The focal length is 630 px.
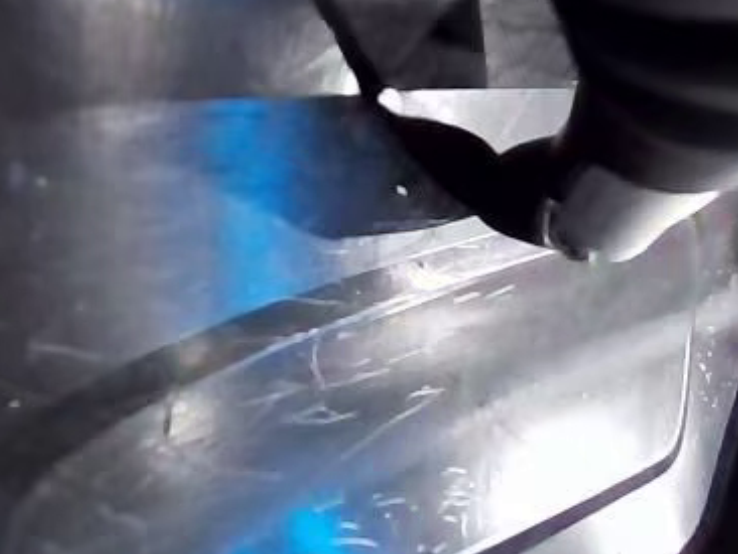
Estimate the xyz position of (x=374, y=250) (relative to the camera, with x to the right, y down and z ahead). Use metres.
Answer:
(0.001, -0.005, 0.117)

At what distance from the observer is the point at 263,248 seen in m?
0.099

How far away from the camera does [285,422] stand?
11.0 cm

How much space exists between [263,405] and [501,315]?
0.193 feet

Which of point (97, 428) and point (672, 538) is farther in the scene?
point (672, 538)

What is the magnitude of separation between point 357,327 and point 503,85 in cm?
5.8

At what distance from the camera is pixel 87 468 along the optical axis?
0.303ft

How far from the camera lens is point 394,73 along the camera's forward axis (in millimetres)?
117

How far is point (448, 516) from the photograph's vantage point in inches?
5.57

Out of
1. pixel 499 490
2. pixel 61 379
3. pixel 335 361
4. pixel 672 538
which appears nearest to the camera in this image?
pixel 61 379

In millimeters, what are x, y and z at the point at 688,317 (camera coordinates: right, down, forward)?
(95, 12, 197)

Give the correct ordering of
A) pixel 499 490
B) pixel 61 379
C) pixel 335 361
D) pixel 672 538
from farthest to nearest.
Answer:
pixel 672 538, pixel 499 490, pixel 335 361, pixel 61 379

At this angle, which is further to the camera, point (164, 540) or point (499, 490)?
point (499, 490)

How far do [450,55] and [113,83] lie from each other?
0.213 feet

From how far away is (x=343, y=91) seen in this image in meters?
0.111

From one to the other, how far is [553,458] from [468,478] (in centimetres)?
3.0

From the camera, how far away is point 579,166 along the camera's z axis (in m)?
0.098

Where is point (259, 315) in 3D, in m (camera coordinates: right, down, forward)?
(-0.018, 0.006, 0.100)

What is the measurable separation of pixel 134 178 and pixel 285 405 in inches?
1.85

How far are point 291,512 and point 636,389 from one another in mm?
110

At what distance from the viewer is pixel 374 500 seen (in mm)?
128

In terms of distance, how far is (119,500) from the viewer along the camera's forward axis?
0.097 m

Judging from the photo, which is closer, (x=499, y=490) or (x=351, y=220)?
(x=351, y=220)
